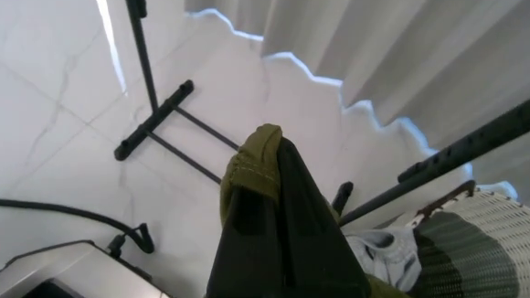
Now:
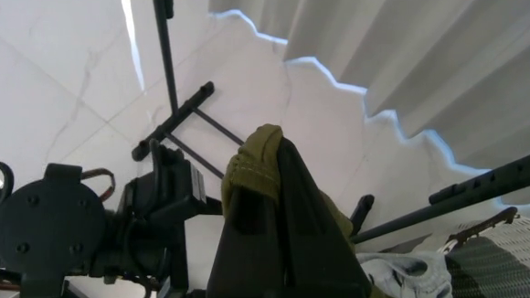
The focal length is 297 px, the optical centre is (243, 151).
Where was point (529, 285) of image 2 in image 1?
[495, 255]
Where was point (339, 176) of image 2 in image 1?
[319, 166]
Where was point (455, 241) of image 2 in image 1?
[422, 216]
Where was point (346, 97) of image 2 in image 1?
[323, 89]
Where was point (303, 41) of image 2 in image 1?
[279, 37]
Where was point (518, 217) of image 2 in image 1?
[478, 190]
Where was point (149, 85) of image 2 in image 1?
[129, 86]
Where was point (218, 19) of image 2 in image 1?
[195, 18]
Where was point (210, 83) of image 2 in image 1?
[189, 81]
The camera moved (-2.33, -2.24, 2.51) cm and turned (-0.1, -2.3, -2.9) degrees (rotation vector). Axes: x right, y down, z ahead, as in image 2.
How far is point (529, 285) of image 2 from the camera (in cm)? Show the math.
Match in image 1: (495, 255)
Lens distortion: small
Without the rotation = (495, 255) rotated by (0.1, 2.3, 2.9) degrees = (510, 271)
Shift in x = 510 − 529 = -19 px
Pixels from centre = 510 − 243 = 267 px
Depth = (focal length × move right − pixels from centre × move ahead) ÷ shift = (297 × (-2.33) − 267 × 2.51) ÷ (-19) = (-692.01 − 670.17) ÷ (-19) = -1362.18 ÷ (-19) = 71.7 cm
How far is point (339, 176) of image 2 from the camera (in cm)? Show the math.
Match in image 1: (319, 166)
Lens distortion: small
Without the rotation = (319, 166) rotated by (0.1, 2.3, 2.9) degrees = (331, 170)
Shift in x = 331 − 339 = -8 px, too small to triangulate
Depth ≈ 108.9 cm
